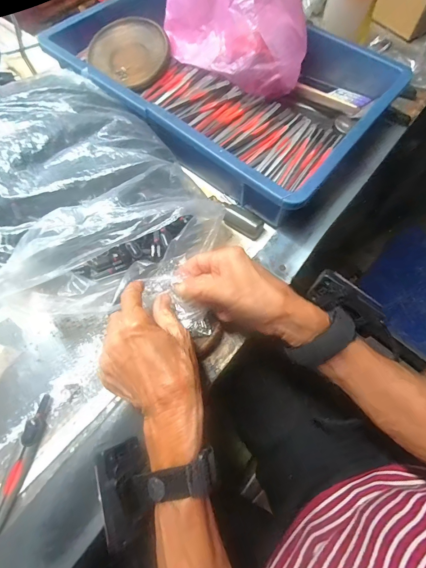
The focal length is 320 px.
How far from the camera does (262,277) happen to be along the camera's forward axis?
0.27 metres

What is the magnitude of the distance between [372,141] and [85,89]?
40.3 cm

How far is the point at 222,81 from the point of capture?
41.5 cm

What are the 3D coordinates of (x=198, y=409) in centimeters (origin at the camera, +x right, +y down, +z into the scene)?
(-1.0, 9.3, 24.1)

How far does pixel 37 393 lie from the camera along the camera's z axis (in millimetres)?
321

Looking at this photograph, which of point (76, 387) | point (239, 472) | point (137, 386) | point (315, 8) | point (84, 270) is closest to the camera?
point (137, 386)

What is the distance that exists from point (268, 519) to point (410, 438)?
0.27 meters

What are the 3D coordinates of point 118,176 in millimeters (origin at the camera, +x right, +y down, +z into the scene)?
(-109, -124, 374)

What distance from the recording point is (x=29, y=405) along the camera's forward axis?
1.036 feet

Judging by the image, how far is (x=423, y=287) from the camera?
0.94 metres

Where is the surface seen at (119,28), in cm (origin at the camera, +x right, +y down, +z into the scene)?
(-13.1, -35.9, 45.0)

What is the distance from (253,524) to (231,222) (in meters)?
0.41

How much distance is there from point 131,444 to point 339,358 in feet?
0.62

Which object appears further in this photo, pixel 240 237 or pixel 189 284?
pixel 240 237

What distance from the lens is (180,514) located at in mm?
218

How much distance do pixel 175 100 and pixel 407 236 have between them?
844 mm

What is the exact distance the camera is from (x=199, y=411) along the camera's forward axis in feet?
0.79

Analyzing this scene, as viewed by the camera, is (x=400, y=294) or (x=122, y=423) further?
(x=400, y=294)

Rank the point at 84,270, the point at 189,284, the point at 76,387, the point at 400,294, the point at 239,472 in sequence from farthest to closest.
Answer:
the point at 400,294, the point at 239,472, the point at 84,270, the point at 76,387, the point at 189,284

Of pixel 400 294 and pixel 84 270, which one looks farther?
pixel 400 294

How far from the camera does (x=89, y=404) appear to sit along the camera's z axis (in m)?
0.32

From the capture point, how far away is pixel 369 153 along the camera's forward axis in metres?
0.46

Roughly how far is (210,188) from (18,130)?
0.748 ft
